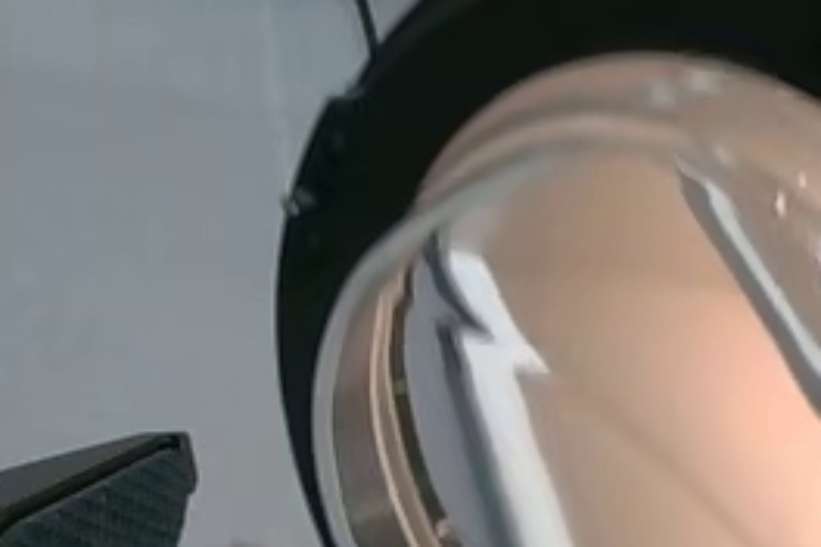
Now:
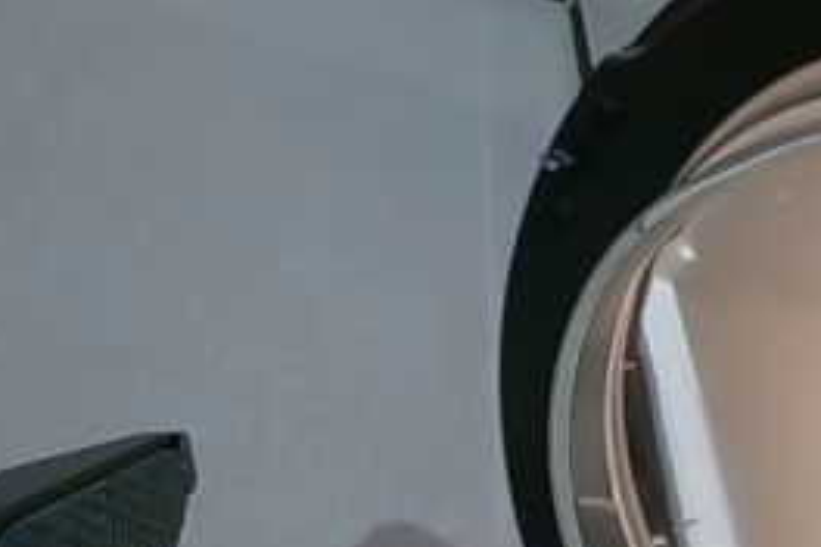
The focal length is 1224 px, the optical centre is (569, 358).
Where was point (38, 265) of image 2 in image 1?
out of view
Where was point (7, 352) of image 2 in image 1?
out of view
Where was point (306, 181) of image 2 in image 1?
[98, 215]
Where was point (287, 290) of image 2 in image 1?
[91, 330]
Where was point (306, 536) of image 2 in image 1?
out of view
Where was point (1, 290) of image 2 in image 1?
out of view
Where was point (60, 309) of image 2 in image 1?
out of view
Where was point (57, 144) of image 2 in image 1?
out of view
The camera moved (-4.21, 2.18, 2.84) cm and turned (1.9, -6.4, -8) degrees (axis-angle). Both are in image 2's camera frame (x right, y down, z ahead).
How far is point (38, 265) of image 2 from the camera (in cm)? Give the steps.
Same point in image 1: out of view, so can't triangulate
Depth by eye ≈ 94.3 cm
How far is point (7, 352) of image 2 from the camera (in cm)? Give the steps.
Same point in image 1: out of view, so can't triangulate
Depth by eye ≈ 86.2 cm
